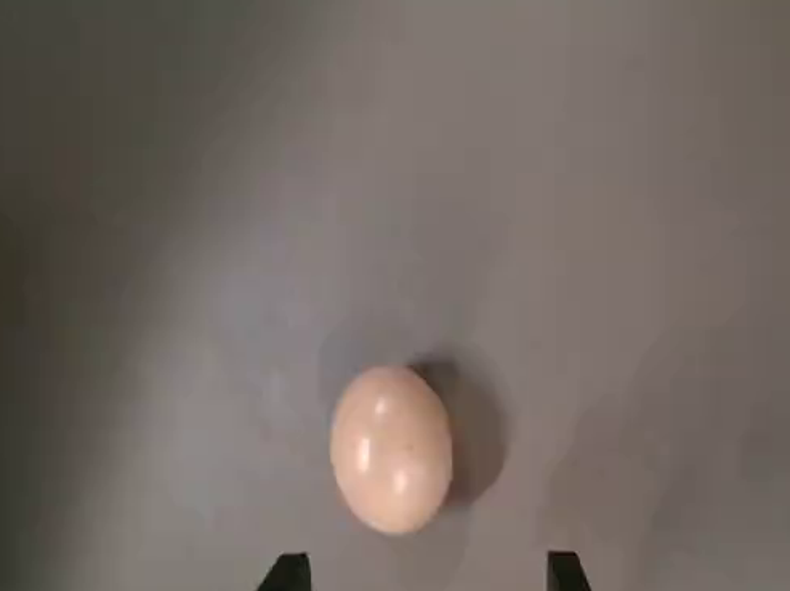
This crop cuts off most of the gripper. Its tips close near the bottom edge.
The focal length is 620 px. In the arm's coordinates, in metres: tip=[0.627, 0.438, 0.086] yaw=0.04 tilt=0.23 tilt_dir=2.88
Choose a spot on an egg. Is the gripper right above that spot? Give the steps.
Egg: pixel (391, 423)
Spot straight below the gripper: (491, 488)
Gap right in the image ≈ -0.027 m
Gap up in the image ≈ 0.029 m
Image right, in the arm's axes = (cos(yaw), sin(yaw)) = (cos(0.04), sin(0.04)) = (0.999, 0.040)
Image up, in the arm's axes = (-sin(yaw), cos(yaw)) = (-0.040, 0.999)
Move = gap right · image right + gap up · image up = -0.027 · (0.999, 0.040) + 0.029 · (-0.040, 0.999) = (-0.028, 0.028) m
Target = tip + move = (0.627, 0.438) + (-0.028, 0.028) = (0.599, 0.466) m
Length of the move = √((-0.028)² + 0.028²) = 0.040 m
Lined up (within 0.02 m)? 0.040 ≥ 0.02, so no
